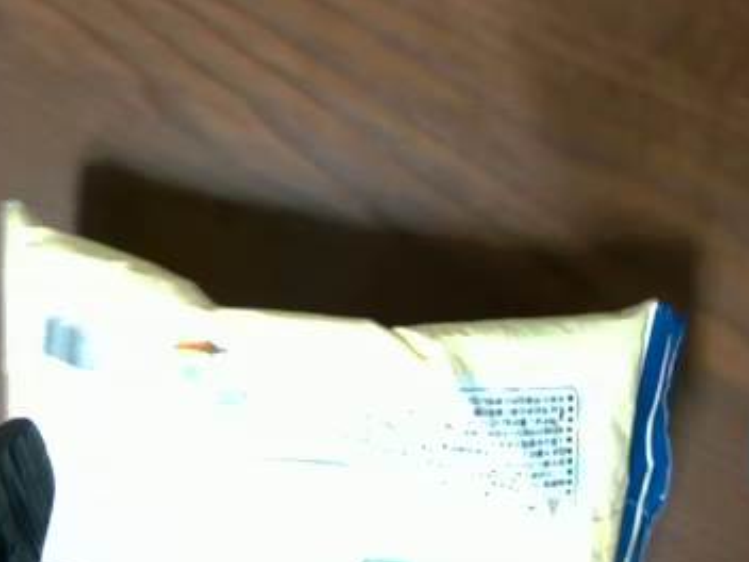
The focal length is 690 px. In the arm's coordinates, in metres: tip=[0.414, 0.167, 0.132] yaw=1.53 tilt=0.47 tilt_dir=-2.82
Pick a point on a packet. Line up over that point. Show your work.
Packet: pixel (294, 452)
Spot straight below the gripper: (438, 335)
Offset right in the picture ≈ -0.043 m
Offset up in the picture ≈ -0.037 m
Picture right, in the arm's axes = (cos(yaw), sin(yaw)) = (cos(1.53), sin(1.53)) = (0.041, 0.999)
Picture up, in the arm's axes = (-sin(yaw), cos(yaw)) = (-0.999, 0.041)
Move = offset right × picture right + offset up × picture up = -0.043 × (0.041, 0.999) + (-0.037) × (-0.999, 0.041) = (0.035, -0.044) m
New position = tip + move = (0.414, 0.167) + (0.035, -0.044) = (0.449, 0.123) m
Distance to move = √(0.035² + (-0.044)²) = 0.056 m
Lined up to begin with (within 0.02 m)? 0.056 ≥ 0.02, so no
